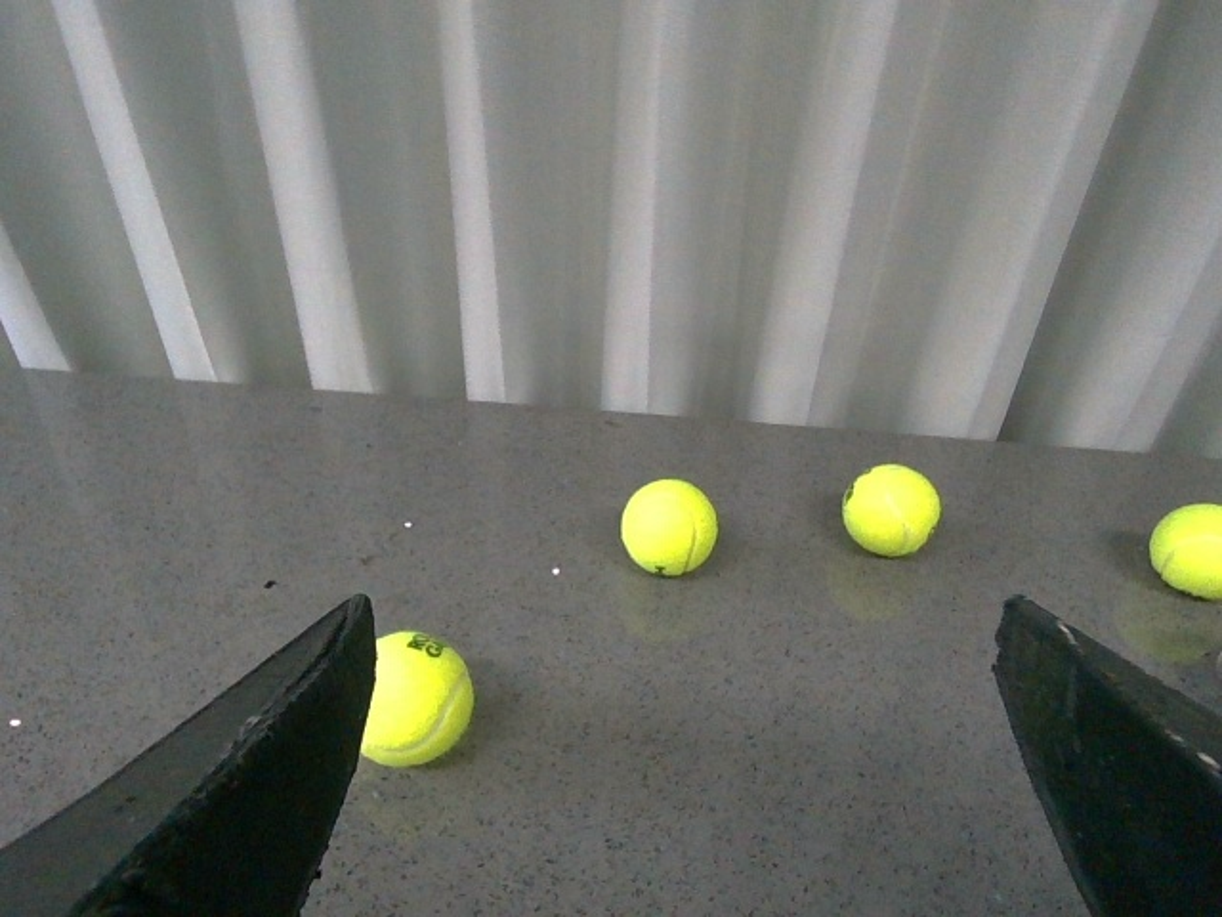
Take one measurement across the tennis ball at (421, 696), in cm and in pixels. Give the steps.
Actual span ≈ 6.2 cm
Edges: (412, 766), (430, 637)
Apparent span = sqrt((430 - 412)^2 + (766 - 637)^2) = 130 px
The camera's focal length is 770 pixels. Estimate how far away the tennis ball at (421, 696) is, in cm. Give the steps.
Distance from the camera = focal length * actual span / apparent span = 770 * 6.2 / 130 = 36.7 cm
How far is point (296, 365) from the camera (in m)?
0.771
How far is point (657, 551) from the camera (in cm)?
51.0
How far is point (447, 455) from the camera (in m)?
0.663
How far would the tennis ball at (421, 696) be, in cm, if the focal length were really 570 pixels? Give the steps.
Distance from the camera = focal length * actual span / apparent span = 570 * 6.2 / 130 = 27.2 cm
